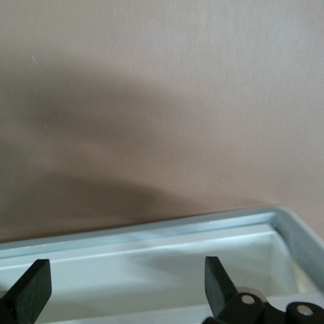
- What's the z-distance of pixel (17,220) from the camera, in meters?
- 0.218 m
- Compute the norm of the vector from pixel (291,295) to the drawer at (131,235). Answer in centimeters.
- 11.3 cm
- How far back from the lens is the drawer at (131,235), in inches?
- 8.1 in
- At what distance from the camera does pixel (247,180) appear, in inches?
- 8.2 in
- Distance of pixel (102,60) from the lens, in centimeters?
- 17.2 cm
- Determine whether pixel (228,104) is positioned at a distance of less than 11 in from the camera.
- yep
